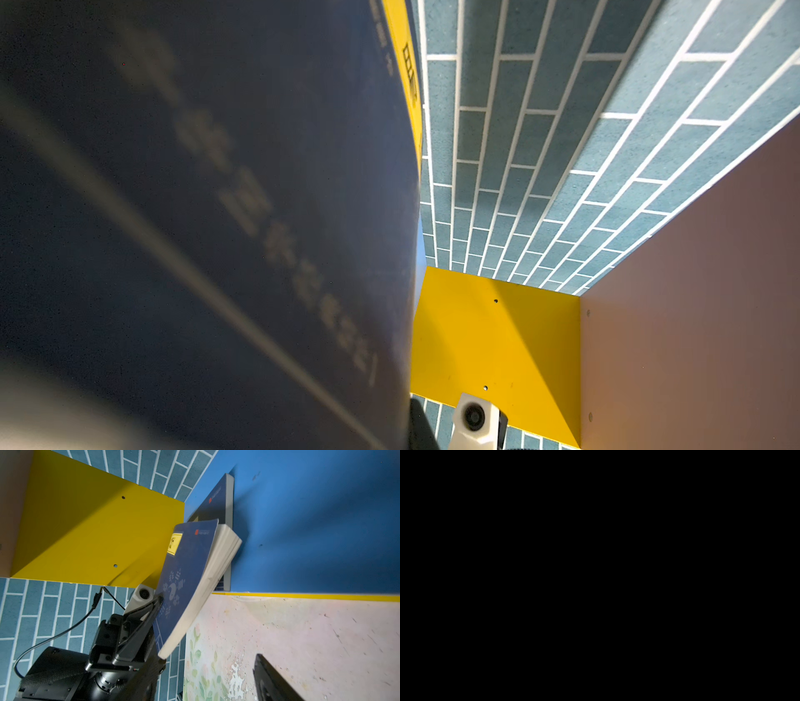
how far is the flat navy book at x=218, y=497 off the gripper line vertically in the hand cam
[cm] 9 centimetres up.
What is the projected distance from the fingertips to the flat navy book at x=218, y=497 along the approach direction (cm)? 14 centimetres.
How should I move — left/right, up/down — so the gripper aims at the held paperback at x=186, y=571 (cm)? 2 centimetres to the left and 3 centimetres up.
